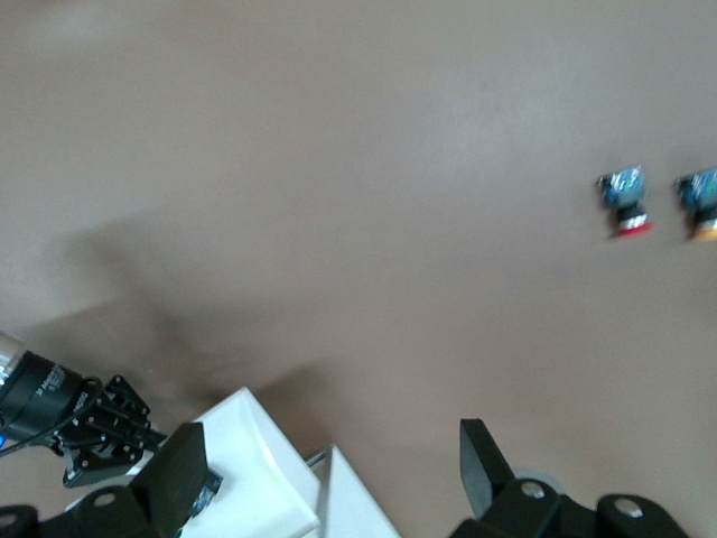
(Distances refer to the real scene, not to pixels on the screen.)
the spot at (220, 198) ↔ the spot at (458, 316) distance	332 millimeters
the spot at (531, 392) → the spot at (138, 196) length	559 millimeters
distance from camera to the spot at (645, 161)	526 millimeters
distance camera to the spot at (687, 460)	579 millimeters
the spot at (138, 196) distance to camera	531 millimeters
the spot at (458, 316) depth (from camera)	552 millimeters
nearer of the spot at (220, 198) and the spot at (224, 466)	the spot at (224, 466)
